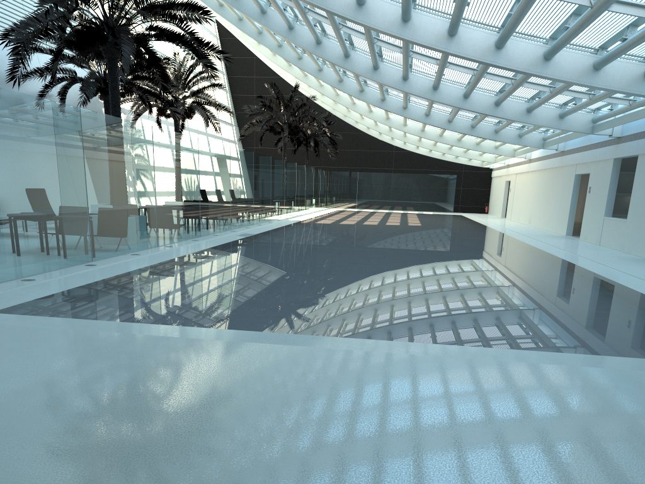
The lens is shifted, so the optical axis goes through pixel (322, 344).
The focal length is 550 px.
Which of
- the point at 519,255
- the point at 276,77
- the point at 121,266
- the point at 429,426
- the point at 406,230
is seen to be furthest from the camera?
the point at 276,77

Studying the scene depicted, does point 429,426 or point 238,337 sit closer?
point 429,426

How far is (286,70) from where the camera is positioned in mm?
28366

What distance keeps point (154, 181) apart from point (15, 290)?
18.8 ft

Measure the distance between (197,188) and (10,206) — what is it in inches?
297

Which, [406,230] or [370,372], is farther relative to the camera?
[406,230]

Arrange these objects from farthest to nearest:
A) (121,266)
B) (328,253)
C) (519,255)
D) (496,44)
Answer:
(519,255)
(328,253)
(496,44)
(121,266)

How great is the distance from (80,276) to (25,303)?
197 cm

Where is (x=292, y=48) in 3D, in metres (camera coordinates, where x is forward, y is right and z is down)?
(20.83, -1.13, -11.22)

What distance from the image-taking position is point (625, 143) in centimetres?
1587

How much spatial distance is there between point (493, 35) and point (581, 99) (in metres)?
5.55

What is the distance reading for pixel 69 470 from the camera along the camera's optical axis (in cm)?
287

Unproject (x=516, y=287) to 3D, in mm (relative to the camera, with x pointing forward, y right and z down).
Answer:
(9266, 3279, -954)

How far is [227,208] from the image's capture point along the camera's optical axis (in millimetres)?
17693

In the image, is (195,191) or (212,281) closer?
(212,281)

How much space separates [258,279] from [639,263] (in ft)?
31.0

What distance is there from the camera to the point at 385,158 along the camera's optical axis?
40793 mm

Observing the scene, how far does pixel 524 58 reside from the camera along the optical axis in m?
10.8

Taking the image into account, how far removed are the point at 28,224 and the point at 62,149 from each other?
154 cm

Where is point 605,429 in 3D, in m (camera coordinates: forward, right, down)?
(3.61, 1.86, 0.56)

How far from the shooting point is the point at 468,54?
10876 mm

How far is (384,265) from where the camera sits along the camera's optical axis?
11.5 metres

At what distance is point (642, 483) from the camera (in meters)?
2.95
